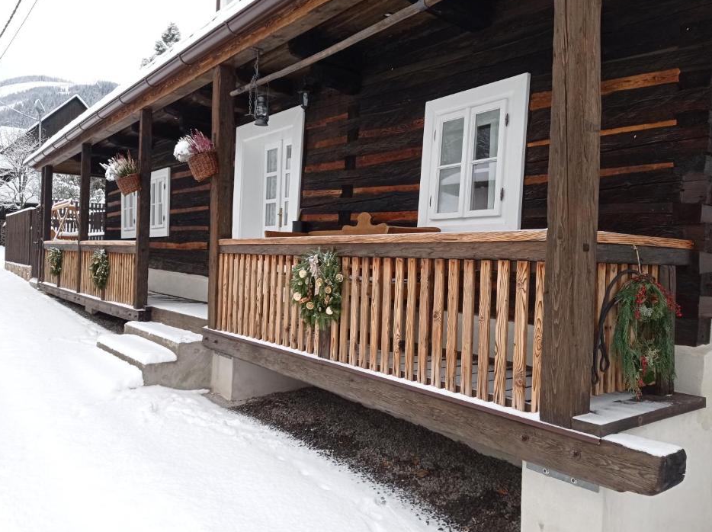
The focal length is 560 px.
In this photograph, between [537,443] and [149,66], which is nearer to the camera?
[537,443]

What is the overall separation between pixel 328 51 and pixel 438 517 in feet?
11.4

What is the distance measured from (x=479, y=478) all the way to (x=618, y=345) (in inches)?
64.8

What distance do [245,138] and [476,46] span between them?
3732 mm

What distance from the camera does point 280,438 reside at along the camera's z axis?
14.9 ft

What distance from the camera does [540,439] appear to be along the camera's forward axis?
269 centimetres

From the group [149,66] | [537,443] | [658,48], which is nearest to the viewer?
[537,443]

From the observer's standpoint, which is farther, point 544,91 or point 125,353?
point 125,353

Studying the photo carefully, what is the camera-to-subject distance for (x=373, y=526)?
3.26 metres

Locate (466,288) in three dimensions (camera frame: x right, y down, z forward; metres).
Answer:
(0.59, 0.12, 3.00)

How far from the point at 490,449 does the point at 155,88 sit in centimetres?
522

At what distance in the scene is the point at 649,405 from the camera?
282 cm

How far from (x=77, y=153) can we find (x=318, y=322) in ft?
26.2

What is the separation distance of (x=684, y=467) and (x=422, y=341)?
1390mm

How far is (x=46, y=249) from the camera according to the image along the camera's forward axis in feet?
35.8

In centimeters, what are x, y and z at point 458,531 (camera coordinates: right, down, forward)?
(60, 156, 332)

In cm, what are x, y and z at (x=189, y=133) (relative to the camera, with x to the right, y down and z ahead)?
(-236, -188, 788)

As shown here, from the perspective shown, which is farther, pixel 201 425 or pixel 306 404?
pixel 306 404

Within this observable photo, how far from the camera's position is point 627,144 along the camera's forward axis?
3.72 meters

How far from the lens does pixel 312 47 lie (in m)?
5.22

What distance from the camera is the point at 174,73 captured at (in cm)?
592

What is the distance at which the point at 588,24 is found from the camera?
260 centimetres

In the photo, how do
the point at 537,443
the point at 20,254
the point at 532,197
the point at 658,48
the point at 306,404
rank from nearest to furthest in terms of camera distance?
the point at 537,443
the point at 658,48
the point at 532,197
the point at 306,404
the point at 20,254
